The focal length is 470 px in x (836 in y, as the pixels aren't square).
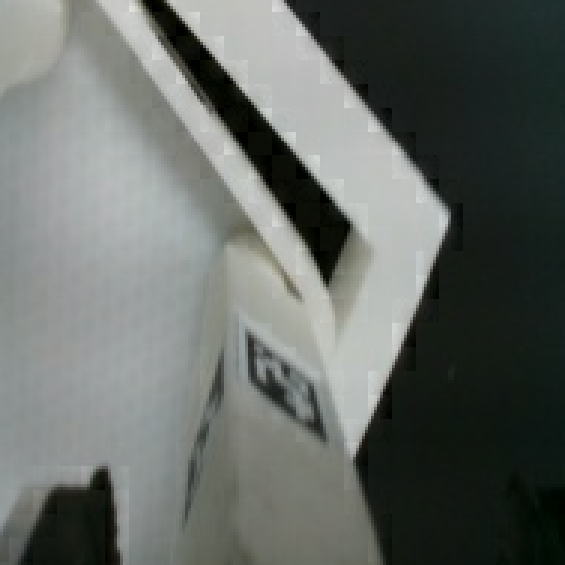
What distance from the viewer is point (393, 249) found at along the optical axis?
0.555 feet

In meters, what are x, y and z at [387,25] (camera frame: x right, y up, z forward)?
(0.041, 0.057, 0.186)

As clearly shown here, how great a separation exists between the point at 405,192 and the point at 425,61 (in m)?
0.042

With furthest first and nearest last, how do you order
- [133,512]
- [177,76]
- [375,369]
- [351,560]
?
1. [133,512]
2. [375,369]
3. [177,76]
4. [351,560]

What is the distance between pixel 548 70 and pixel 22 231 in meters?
0.213

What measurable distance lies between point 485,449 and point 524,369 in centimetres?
2.7

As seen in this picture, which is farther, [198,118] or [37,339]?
[37,339]

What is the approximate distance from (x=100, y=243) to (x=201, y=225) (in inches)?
1.53

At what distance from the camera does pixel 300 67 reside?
15.5 cm

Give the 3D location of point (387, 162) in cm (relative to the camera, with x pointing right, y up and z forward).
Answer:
(3.6, 2.3, 16.4)

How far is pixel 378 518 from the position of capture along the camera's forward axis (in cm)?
21.7

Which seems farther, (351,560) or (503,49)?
(503,49)

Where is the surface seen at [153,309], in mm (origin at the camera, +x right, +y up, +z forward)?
(-51, -6, 187)

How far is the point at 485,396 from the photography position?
0.216m

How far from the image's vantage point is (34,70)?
0.161 m

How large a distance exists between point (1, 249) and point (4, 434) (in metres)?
0.043

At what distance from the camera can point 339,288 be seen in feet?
0.615

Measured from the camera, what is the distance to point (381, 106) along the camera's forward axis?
0.190 meters

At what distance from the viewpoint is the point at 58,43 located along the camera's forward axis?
6.44 inches

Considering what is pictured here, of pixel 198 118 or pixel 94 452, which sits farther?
pixel 94 452

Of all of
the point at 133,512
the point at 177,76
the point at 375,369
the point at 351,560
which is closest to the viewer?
the point at 351,560

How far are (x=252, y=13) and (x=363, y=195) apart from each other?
0.168 feet

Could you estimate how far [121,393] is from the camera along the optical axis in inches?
7.52
